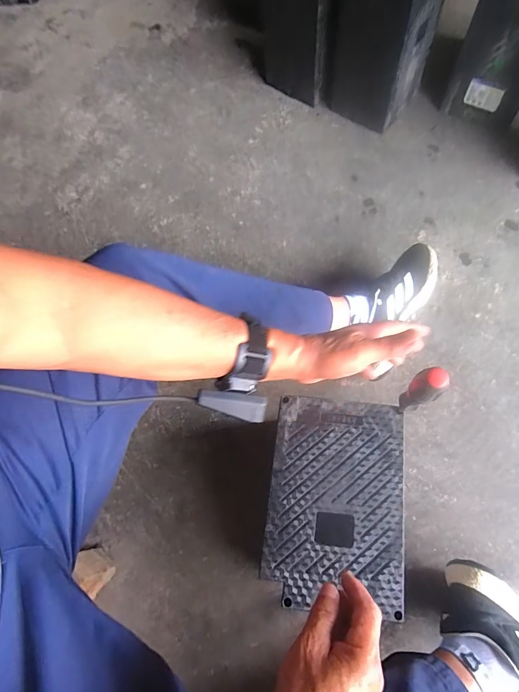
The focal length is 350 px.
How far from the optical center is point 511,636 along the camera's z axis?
37.7cm

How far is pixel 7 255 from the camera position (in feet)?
0.856

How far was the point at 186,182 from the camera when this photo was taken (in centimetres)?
89.4

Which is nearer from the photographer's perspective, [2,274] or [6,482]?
[2,274]

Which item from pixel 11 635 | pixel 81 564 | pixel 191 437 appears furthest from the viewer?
pixel 191 437

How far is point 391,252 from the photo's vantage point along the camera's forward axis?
2.486 ft

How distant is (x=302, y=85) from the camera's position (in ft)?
3.078

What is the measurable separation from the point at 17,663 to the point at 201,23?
143.7 cm

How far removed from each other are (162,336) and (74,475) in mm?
237

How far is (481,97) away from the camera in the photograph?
83.6cm

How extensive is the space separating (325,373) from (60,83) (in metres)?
1.186

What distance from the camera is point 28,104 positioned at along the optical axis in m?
1.070

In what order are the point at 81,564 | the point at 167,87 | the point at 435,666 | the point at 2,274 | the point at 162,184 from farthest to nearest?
the point at 167,87, the point at 162,184, the point at 81,564, the point at 435,666, the point at 2,274

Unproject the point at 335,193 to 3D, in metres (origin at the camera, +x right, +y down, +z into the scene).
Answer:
(0.185, -0.343, 0.840)

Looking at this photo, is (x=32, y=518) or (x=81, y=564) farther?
(x=81, y=564)

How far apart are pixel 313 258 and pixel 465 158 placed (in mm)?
461

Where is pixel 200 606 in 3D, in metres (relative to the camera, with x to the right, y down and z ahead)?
(-0.090, 0.414, 0.522)

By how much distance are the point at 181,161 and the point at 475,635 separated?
1.078 metres

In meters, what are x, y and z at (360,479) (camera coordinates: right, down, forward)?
(0.137, 0.180, 0.435)

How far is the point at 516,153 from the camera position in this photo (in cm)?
83.2

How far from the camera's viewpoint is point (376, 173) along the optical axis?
0.835 meters

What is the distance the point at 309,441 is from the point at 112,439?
0.829ft

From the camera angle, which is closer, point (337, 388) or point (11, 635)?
point (11, 635)
